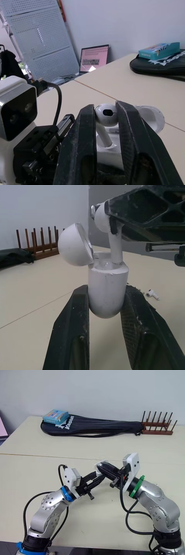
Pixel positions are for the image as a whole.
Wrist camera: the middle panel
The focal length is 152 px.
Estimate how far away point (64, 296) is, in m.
0.319
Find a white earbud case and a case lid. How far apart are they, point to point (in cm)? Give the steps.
White earbud case: pixel (108, 287), depth ≈ 7.3 cm
Case lid: pixel (74, 244), depth ≈ 6.9 cm
Difference in the image plane ≈ 2.6 cm
Depth difference = 7.3 − 6.9 = 0.4 cm
Total distance = √(difference in the image plane² + depth difference²) = √(2.6² + 0.4²) = 2.6 cm
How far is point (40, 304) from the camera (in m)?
0.293
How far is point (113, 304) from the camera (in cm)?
7.7
